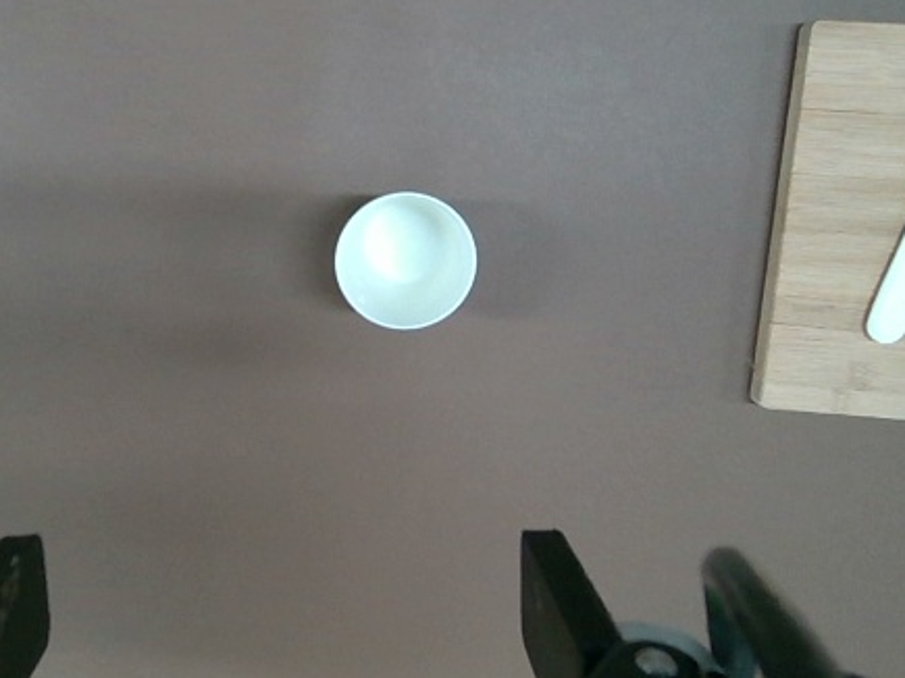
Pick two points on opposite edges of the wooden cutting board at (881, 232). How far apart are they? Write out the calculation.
True span ≈ 23.5 cm
Edges: (873, 414), (892, 26)
Apparent span = √((892 - 873)² + (414 - 26)²) = 388 px
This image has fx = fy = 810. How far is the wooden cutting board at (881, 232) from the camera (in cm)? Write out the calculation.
Distance from the camera = focal length · true span / apparent span = 810 · 23.5 / 388 = 49.1 cm
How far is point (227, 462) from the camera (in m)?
0.55
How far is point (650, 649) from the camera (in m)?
0.11
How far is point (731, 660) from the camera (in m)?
0.12
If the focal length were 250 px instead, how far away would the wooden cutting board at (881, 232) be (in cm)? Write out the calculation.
Distance from the camera = focal length · true span / apparent span = 250 · 23.5 / 388 = 15.1 cm
